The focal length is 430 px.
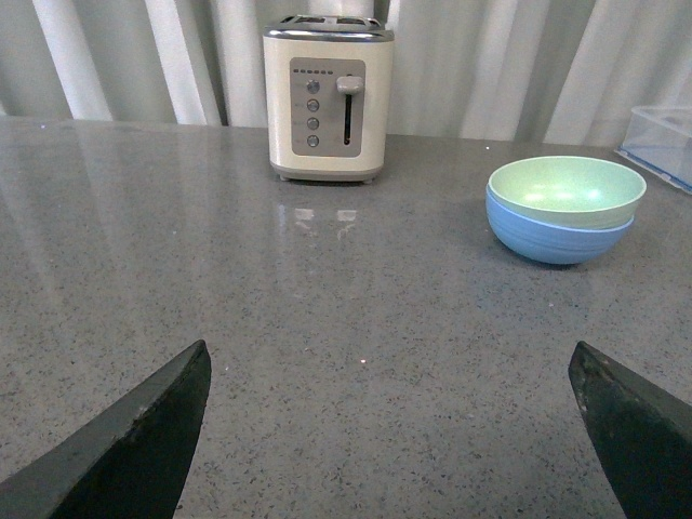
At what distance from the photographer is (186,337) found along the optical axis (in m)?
0.320

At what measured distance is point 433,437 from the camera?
0.250 m

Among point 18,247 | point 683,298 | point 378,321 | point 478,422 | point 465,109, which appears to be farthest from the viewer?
point 465,109

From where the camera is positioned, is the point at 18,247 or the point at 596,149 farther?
the point at 596,149

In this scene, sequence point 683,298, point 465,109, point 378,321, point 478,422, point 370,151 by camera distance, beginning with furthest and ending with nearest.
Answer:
point 465,109, point 370,151, point 683,298, point 378,321, point 478,422

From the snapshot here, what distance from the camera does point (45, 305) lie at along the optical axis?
1.136 ft

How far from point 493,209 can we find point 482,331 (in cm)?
14.6

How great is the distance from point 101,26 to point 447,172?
632 mm

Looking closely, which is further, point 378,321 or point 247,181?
point 247,181

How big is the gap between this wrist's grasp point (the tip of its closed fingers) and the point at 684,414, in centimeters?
5.7

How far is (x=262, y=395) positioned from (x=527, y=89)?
28.12 inches

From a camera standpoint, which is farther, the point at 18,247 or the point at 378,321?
the point at 18,247

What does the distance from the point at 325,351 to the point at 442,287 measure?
0.439 feet

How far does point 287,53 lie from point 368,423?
40.5 cm

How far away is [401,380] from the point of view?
0.290 metres

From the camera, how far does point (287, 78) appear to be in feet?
1.613

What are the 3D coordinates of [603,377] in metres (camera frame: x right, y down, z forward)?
(0.053, 0.023, 0.088)

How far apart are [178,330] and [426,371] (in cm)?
18.6

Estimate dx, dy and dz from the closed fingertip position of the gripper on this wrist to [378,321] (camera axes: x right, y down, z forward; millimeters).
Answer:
(18, 23, 242)

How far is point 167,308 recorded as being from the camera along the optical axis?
13.68 inches

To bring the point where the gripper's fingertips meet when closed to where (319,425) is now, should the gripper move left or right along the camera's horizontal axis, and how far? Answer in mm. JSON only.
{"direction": "left", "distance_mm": 24}

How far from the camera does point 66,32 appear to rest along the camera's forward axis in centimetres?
71.5

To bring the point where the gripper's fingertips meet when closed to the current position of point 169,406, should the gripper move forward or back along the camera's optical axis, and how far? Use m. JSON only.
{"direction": "back", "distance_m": 0.023}

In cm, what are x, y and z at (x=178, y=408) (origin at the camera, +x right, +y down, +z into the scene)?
(-3.2, 2.7, 8.3)

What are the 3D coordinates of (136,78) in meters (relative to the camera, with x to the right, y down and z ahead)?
(-0.375, -0.337, 0.768)

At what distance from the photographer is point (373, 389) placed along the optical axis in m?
0.281

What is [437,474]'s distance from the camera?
0.230 m
